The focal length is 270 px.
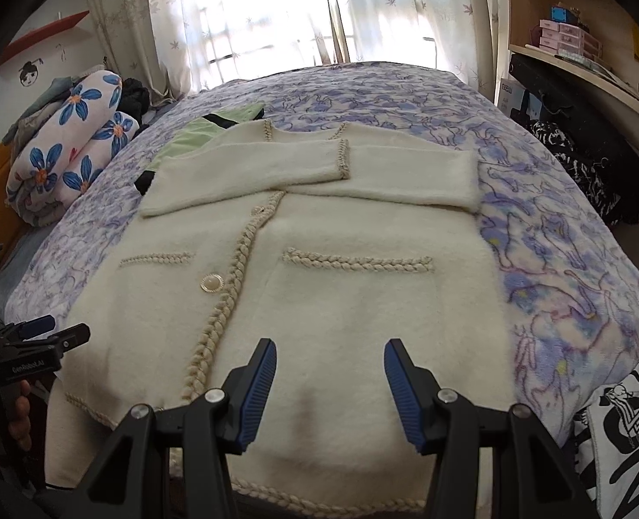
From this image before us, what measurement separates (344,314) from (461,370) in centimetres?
10.0

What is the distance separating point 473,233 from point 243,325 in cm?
26.4

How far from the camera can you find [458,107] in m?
0.554

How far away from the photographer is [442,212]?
302 mm

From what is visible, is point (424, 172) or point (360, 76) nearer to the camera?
point (424, 172)

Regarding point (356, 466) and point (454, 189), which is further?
point (454, 189)

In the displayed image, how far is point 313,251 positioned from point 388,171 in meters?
0.209

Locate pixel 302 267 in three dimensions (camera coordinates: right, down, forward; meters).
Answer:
(-0.016, 0.008, 0.248)

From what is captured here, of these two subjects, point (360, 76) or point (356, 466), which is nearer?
point (356, 466)

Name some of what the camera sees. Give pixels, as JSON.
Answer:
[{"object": "purple patterned blanket", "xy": [567, 259]}]

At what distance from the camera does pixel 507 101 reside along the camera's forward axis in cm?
92.0

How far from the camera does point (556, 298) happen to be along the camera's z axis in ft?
0.630

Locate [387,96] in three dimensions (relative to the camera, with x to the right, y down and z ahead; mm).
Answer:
(194, -483, 657)

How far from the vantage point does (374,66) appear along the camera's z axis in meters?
0.939

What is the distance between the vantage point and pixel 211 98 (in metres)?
1.006

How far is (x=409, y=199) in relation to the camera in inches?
12.73

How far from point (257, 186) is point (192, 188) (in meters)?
0.137

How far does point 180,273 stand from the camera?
0.862 ft
